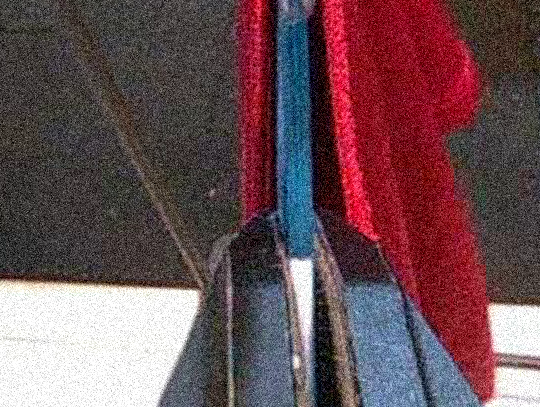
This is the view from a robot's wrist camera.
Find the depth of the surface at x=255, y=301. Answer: 8.2 cm from the camera.
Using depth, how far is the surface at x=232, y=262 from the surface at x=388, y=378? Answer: My estimate is 2.1 cm.
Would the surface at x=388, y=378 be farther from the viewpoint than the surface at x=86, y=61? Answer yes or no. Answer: no
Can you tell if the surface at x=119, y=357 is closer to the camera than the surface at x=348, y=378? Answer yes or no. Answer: no
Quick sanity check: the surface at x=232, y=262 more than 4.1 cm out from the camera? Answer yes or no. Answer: yes
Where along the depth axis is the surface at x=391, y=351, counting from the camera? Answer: The camera is 7.9 cm from the surface at x=391, y=351.
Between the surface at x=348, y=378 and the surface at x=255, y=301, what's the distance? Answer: It's about 1.2 cm.
